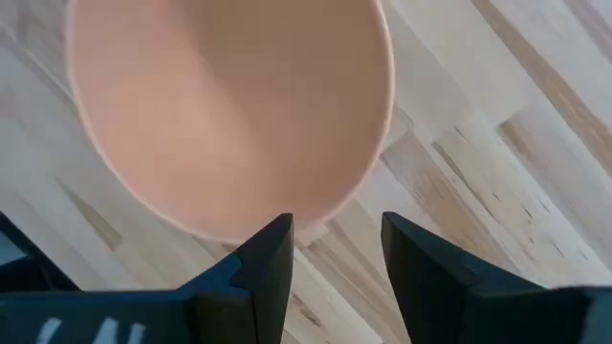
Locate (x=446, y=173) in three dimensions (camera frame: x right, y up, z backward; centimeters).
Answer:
(12.4, -0.1, -28.6)

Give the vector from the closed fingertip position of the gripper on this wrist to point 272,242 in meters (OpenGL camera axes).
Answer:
(-0.021, 0.000, 0.028)

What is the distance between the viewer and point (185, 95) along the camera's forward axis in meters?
0.179

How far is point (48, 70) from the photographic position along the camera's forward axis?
35.7 cm

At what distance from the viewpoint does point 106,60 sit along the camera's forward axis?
0.502ft

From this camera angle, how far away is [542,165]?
270 mm

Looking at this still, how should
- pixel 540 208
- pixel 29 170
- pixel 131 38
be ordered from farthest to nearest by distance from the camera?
pixel 29 170, pixel 540 208, pixel 131 38

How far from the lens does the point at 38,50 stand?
352 mm

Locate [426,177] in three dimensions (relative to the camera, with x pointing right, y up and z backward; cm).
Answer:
(10.9, -0.5, -29.4)

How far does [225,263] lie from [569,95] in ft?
1.009

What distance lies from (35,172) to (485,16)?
547mm

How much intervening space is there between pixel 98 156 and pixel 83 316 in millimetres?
418

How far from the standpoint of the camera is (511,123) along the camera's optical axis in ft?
0.868

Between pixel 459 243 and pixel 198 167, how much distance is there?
0.255 m

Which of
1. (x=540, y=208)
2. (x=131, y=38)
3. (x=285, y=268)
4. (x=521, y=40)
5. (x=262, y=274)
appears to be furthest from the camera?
(x=540, y=208)

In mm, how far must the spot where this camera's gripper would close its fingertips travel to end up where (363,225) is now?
231

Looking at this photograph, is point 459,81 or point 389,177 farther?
point 389,177

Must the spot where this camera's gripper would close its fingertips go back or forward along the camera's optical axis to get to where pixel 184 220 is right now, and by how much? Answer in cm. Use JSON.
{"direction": "forward", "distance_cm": 5.2}

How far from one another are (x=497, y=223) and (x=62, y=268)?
574 mm

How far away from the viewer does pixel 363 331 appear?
0.375m

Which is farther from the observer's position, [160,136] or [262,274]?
[160,136]

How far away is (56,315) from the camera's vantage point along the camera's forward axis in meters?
0.036

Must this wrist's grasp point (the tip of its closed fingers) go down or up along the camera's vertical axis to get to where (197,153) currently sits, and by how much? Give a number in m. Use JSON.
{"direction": "up", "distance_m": 0.029}

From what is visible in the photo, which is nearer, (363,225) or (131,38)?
(131,38)

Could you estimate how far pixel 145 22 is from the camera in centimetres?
16.0

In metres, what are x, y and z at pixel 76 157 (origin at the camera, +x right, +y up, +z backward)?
(-0.295, 0.019, -0.386)

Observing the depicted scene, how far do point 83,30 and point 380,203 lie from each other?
26.6cm
